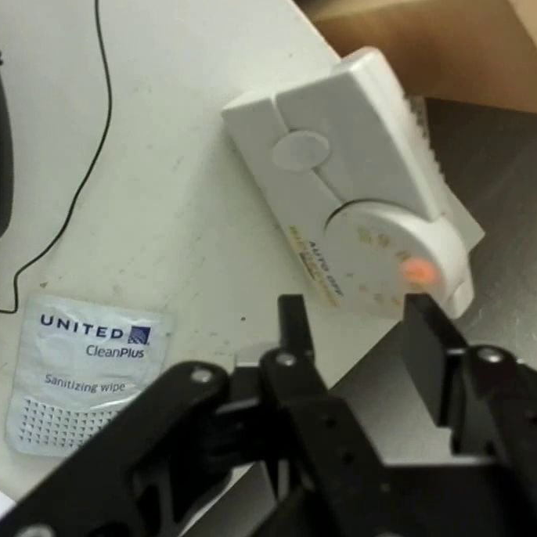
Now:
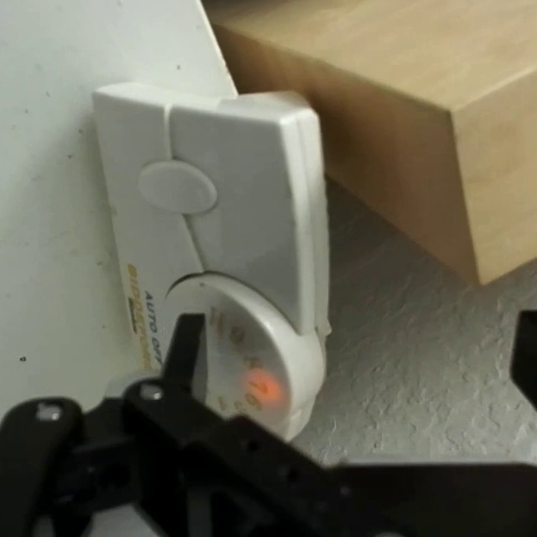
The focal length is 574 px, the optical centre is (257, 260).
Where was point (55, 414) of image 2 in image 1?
on the gripper
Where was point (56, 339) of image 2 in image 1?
[263, 297]
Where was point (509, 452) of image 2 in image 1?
out of view
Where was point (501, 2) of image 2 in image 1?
out of view
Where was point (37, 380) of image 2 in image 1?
[259, 334]
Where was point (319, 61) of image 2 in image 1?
[395, 5]
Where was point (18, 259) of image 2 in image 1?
[220, 240]
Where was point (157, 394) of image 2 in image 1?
on the gripper
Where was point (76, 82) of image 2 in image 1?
[223, 94]
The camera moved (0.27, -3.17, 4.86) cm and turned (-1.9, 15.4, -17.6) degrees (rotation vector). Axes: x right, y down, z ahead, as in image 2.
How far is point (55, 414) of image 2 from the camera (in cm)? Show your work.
Same point in image 1: it moves with the camera, so can't triangulate
Estimated depth ≈ 10.6 cm
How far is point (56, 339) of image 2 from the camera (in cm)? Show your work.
Same point in image 1: (263, 297)
Lens distortion: small
Without the rotation = (263, 297) rotated by (1.9, -15.4, 17.6) degrees = (99, 255)
Parallax in y = 255 - 339 = -84 px
Pixels from centre = 255 - 260 = -5 px
Depth = (focal length * move down - pixels from centre * move ahead) / parallax = (574 * (-3.17) - (-5) * 4.86) / (-84) = (-1819.58 - (-24.3)) / (-84) = -1795.28 / (-84) = 21.4 cm
